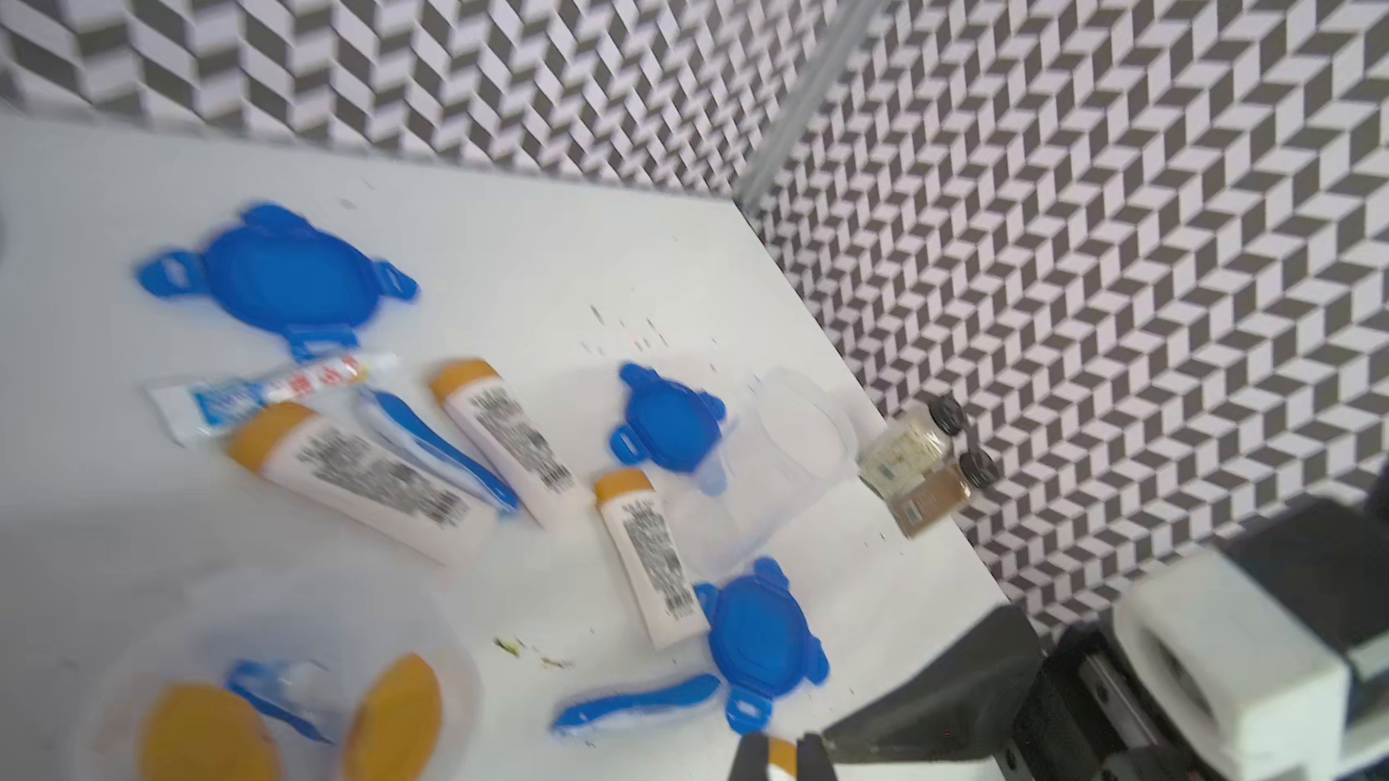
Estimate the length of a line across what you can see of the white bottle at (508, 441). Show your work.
Physical size: about 12.2 cm
Opposite edges: (450, 364), (567, 518)
Apparent size = sqrt((567 - 450)^2 + (518 - 364)^2) = 193 px
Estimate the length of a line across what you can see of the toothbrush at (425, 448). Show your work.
Physical size: about 10.6 cm
Opposite edges: (360, 395), (503, 511)
Apparent size = sqrt((503 - 360)^2 + (511 - 395)^2) = 184 px
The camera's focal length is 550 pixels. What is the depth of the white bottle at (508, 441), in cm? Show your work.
Distance from the camera = focal length * physical size / apparent size = 550 * 12.2 / 193 = 34.8 cm
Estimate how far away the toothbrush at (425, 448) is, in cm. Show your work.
Distance from the camera = focal length * physical size / apparent size = 550 * 10.6 / 184 = 31.7 cm
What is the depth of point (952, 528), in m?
0.649
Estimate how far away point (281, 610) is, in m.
0.262
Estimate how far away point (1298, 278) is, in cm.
47.0
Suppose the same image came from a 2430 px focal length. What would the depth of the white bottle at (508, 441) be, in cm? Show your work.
Distance from the camera = focal length * physical size / apparent size = 2430 * 12.2 / 193 = 153.6 cm
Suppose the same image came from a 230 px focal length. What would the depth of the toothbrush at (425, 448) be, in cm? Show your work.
Distance from the camera = focal length * physical size / apparent size = 230 * 10.6 / 184 = 13.2 cm
